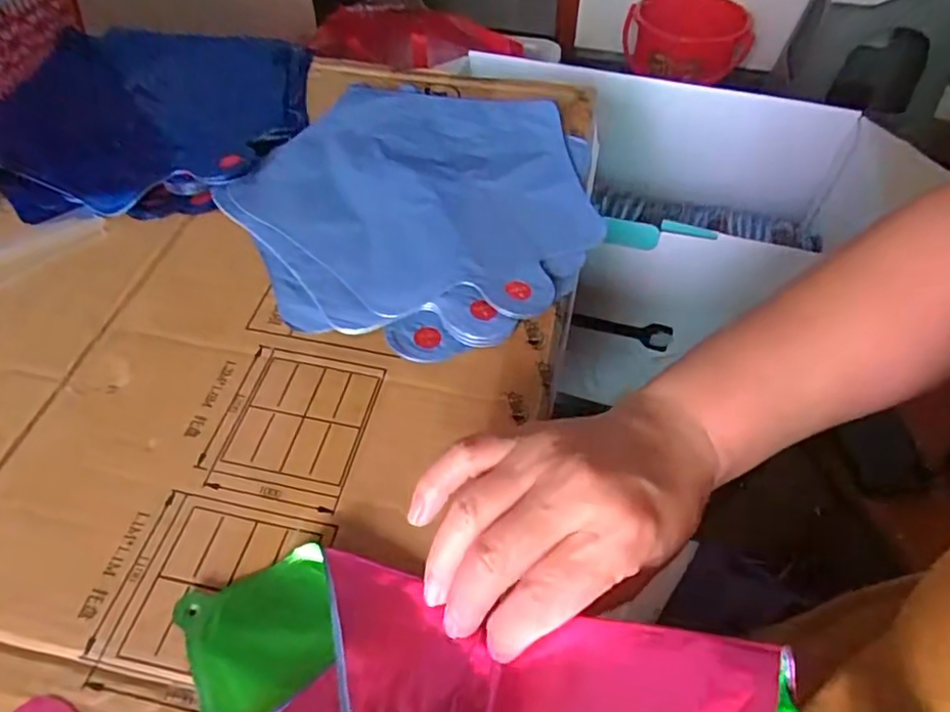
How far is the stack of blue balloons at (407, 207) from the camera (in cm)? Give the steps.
Edge pixels: (225, 214), (599, 214)
True size ≈ 25.3 cm
Apparent size = 599 − 225 = 374 px
Focal length ≈ 620 px
Depth = focal length × true size ÷ apparent size = 620 × 25.3 ÷ 374 = 41.9 cm
